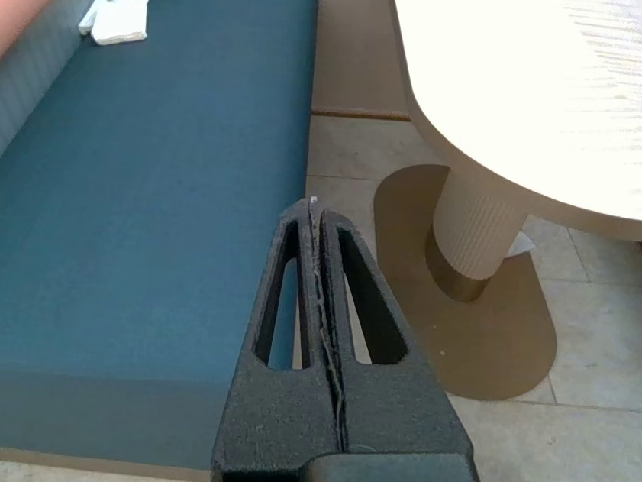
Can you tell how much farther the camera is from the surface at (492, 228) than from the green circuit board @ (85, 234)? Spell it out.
no green circuit board visible

Point to the blue bench.
(143, 188)

